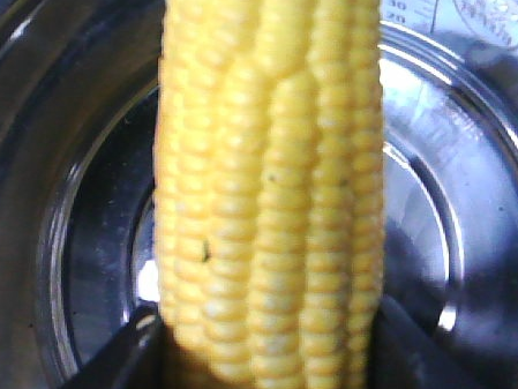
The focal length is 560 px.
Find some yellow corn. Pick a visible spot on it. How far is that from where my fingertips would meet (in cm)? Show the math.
Where the fingertips would meet: at (266, 339), depth ≈ 11.7 cm
Yellow corn: at (264, 187), depth ≈ 8.6 cm
Ahead = object depth - fingertip depth = 8.6 - 11.7 = -3.1 cm
Right of the fingertips ≈ 0.0 cm
Down from the fingertips ≈ -3.2 cm
Total distance = √(ahead² + right² + down²) = √((-3.1)² + 0.0² + (-3.2)²) = 4.5 cm
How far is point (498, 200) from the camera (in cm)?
18.9
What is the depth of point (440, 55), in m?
0.185
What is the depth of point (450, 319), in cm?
19.8
